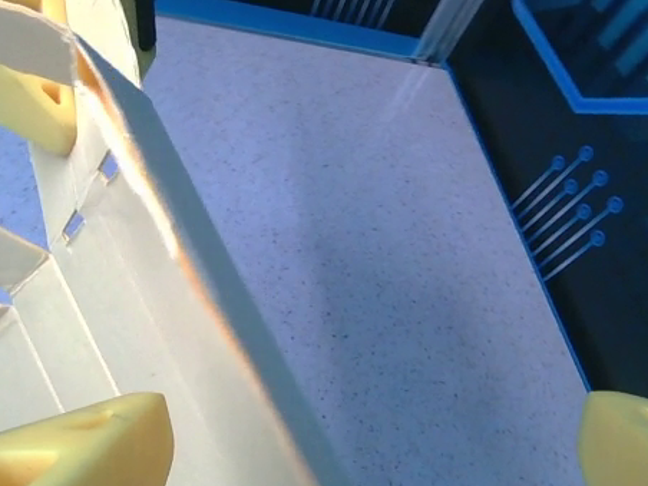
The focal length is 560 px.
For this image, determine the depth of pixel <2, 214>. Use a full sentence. The z-distance from the camera to pixel <2, 214> is 48.8cm.
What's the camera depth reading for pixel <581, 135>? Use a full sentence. The picture puts pixel <581, 135> at a depth of 63.2cm.
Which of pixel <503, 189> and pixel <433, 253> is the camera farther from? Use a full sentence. Comparing pixel <503, 189> with pixel <433, 253>, the object at greater depth is pixel <503, 189>.
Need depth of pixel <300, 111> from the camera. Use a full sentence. The distance from the camera to pixel <300, 111> comes out to 68.5cm.
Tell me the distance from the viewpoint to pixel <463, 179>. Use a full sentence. The depth of pixel <463, 179> is 71.9cm.
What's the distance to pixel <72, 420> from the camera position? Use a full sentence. From where the picture was taken, pixel <72, 420> is about 8.5cm away.
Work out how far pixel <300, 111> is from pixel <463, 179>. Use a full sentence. A string stretched from pixel <300, 111> to pixel <463, 179> would measure 22.8cm.
